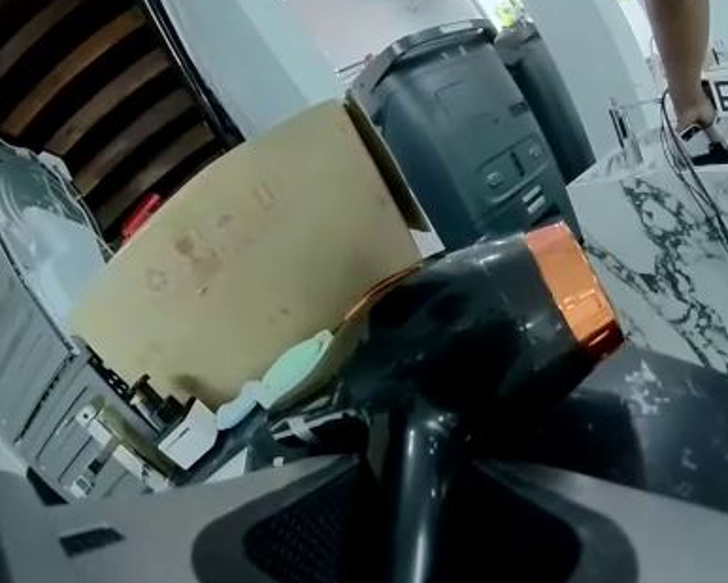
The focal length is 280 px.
<question>What's the camera's distance to the black hair dryer seen at <493, 314>?</question>
<answer>3.5 inches</answer>
<question>Which is closer to where the photo was taken from, the spot at <510, 325> or the spot at <498, 223>?</question>
<answer>the spot at <510, 325></answer>
